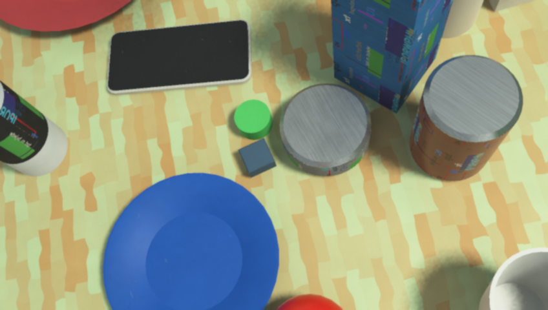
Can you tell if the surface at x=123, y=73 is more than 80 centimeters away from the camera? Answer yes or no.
no
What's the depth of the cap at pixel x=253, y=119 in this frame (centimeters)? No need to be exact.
54 centimeters
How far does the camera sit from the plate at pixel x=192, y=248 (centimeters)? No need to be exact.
52 centimeters
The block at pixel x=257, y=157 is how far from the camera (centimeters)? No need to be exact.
53 centimeters
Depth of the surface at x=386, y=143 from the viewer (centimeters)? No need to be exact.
53 centimeters
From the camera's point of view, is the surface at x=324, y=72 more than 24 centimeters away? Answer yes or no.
yes
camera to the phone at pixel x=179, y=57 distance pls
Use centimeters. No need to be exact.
59 centimeters
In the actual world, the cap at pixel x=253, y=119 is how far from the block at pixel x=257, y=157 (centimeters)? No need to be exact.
4 centimeters
